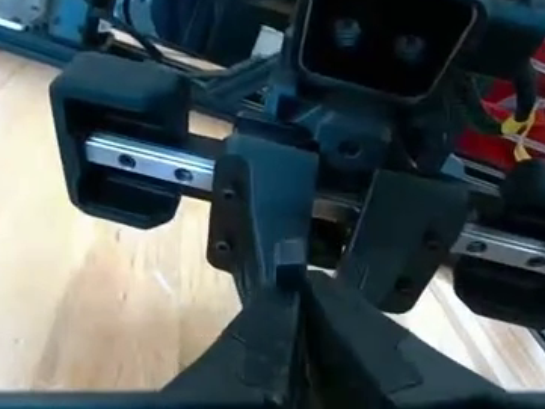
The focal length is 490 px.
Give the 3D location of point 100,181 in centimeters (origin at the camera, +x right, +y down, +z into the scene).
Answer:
(-6.4, -0.8, 18.0)

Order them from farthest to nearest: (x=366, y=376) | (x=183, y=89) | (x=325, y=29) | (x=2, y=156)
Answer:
(x=2, y=156) → (x=183, y=89) → (x=325, y=29) → (x=366, y=376)

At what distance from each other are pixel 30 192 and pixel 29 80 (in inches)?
6.19

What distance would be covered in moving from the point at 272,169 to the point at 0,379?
120mm

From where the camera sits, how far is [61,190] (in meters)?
0.271

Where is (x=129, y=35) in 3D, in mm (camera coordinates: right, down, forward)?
(-135, -159, 455)

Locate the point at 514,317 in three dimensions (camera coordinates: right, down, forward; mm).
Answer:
(87, 41, 178)

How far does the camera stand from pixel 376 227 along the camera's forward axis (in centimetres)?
14.6

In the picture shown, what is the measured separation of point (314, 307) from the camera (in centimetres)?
8.8

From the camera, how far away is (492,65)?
0.145 meters

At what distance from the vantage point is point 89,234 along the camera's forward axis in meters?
0.249

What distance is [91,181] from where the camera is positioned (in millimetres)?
177

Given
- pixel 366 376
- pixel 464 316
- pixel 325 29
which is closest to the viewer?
pixel 366 376

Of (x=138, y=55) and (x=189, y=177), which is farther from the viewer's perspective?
(x=138, y=55)

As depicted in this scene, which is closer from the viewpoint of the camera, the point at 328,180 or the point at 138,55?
the point at 328,180

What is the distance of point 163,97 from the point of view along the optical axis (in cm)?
15.3

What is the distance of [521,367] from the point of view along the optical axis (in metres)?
0.304

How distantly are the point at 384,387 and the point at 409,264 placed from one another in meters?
0.094

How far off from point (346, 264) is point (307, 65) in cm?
6.1

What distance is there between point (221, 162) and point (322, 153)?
0.105 ft

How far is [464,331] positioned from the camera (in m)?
0.312

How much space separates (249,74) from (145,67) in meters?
0.303

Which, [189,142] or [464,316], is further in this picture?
[464,316]
